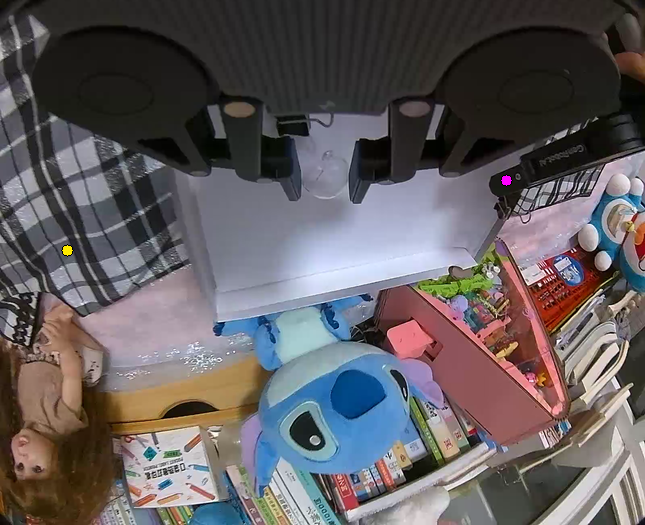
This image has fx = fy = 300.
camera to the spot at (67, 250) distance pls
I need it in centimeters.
The spot at (67, 250) sits about 16.7 centimeters away.

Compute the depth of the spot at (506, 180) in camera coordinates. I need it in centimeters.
The depth is 19.4 centimeters.

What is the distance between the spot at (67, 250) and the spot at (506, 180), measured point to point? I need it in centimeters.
Roughly 34.2 centimeters.

